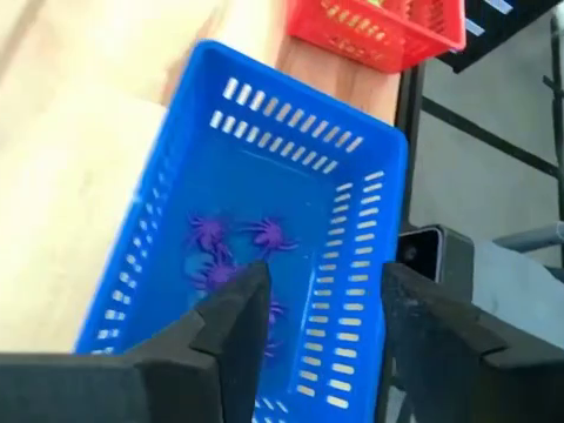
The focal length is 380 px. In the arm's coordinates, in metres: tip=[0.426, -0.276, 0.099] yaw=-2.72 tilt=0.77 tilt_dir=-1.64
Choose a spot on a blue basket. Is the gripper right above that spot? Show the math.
Blue basket: at (268, 176)
Going straight down, the gripper lands at: (233, 307)
Offset right in the image ≈ 0.016 m
Offset up in the image ≈ 0.075 m
Image right, in the arm's axes = (cos(yaw), sin(yaw)) = (cos(-2.72), sin(-2.72)) = (-0.912, -0.409)
Image up, in the arm's axes = (-sin(yaw), cos(yaw)) = (0.409, -0.912)
Move = offset right · image right + offset up · image up = 0.016 · (-0.912, -0.409) + 0.075 · (0.409, -0.912) = (0.016, -0.075) m
New position = tip + move = (0.426, -0.276) + (0.016, -0.075) = (0.442, -0.351) m
Distance to move = √(0.016² + (-0.075)²) = 0.077 m
Lined up (within 0.02 m)? 0.077 ≥ 0.02, so no
